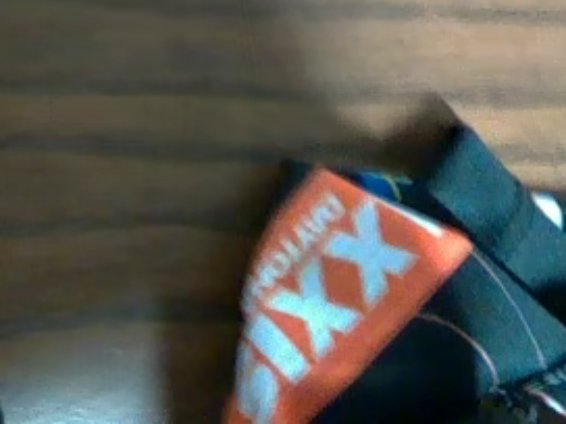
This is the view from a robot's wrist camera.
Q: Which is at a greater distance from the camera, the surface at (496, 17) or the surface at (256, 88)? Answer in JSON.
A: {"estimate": "surface at (496, 17)"}
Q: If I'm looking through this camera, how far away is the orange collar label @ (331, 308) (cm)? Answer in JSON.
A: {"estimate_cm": 9.9}
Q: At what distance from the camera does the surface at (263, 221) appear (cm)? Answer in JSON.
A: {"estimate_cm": 11.6}
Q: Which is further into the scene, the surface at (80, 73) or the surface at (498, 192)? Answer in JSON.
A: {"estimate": "surface at (498, 192)"}
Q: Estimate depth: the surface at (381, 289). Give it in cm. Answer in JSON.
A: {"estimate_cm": 9.9}
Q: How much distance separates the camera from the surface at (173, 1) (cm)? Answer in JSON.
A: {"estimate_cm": 10.4}
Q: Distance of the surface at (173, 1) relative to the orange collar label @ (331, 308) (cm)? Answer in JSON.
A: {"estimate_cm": 5.3}
